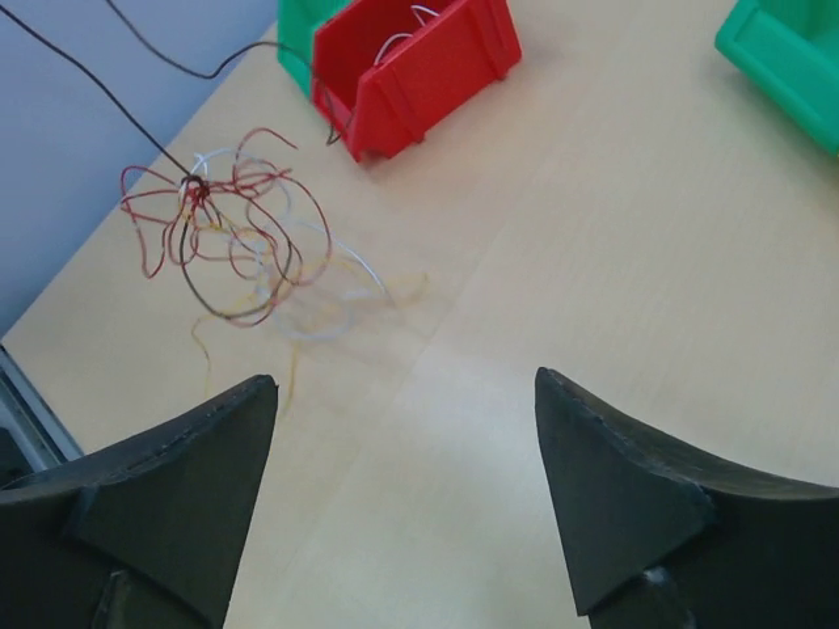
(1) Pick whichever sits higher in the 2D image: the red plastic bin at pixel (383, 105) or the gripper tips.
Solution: the red plastic bin at pixel (383, 105)
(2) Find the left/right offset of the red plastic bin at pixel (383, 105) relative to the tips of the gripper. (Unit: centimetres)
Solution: 2.4 cm to the left
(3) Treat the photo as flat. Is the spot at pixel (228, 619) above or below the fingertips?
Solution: below
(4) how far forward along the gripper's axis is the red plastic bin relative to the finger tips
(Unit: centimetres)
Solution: 30.8 cm
